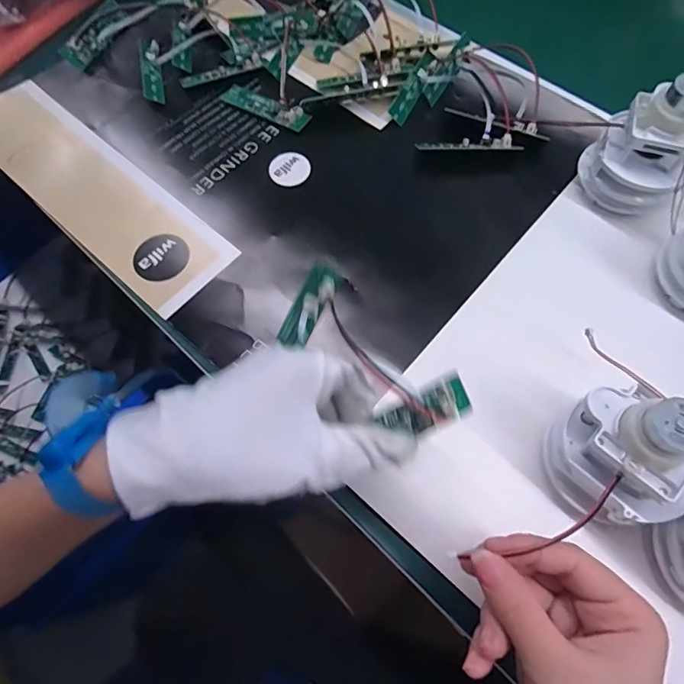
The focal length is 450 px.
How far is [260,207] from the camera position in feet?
1.186

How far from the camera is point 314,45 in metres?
0.430

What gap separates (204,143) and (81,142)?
0.109 meters

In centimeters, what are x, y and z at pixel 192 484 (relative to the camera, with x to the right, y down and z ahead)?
(-6.2, 5.9, 18.7)

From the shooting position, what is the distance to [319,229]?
352 millimetres

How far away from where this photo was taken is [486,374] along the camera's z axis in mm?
303

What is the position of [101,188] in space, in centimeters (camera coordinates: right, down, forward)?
(-19.8, -12.7, 37.1)

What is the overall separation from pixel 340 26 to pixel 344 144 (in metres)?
0.141

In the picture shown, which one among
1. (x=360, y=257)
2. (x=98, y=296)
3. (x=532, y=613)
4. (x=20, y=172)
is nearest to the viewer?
(x=532, y=613)

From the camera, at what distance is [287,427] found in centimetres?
19.5

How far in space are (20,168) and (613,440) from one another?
1.565ft

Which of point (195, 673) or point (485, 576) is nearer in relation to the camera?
point (485, 576)

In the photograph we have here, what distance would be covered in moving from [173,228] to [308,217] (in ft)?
0.346

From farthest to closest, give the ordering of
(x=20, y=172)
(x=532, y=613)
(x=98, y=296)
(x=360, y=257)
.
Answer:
(x=98, y=296) > (x=20, y=172) > (x=360, y=257) > (x=532, y=613)

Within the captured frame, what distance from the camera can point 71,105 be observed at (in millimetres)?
422

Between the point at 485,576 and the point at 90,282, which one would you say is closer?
the point at 485,576

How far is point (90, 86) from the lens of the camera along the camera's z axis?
0.438m

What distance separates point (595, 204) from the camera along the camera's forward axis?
346 mm

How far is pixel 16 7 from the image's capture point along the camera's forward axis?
441 millimetres

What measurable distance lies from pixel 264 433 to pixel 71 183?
31.4 centimetres

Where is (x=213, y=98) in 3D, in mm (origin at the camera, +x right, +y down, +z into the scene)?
(-117, -220, 408)

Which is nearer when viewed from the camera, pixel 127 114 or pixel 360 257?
pixel 360 257

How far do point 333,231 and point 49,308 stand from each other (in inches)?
22.19
